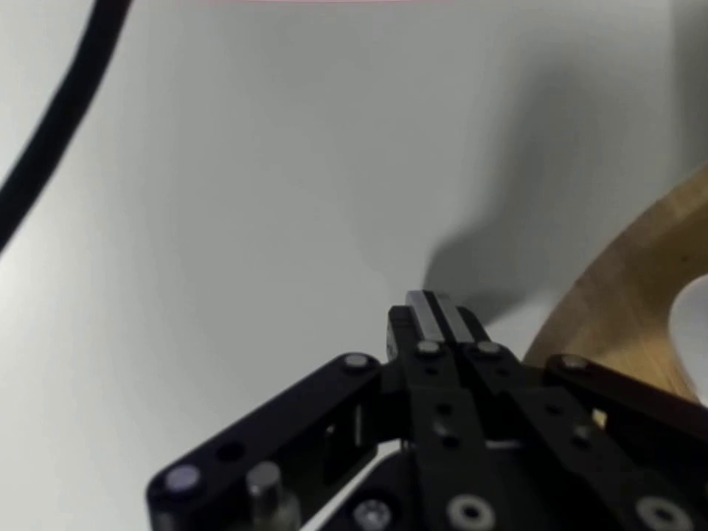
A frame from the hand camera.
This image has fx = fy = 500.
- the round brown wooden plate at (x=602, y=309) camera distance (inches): 6.2
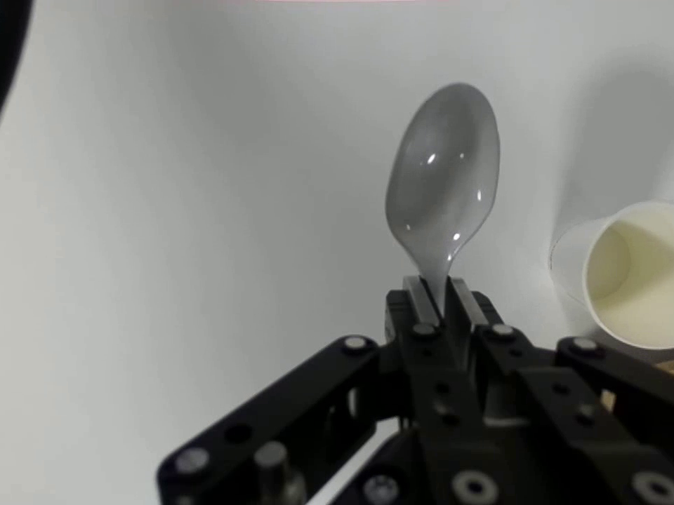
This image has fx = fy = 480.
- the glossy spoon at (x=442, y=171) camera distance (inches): 6.6
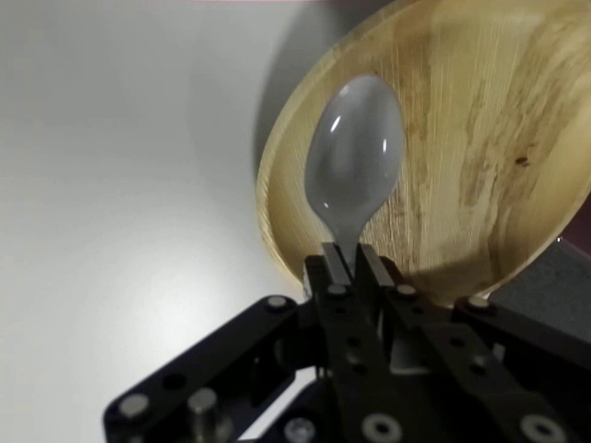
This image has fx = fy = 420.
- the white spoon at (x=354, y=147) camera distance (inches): 6.6
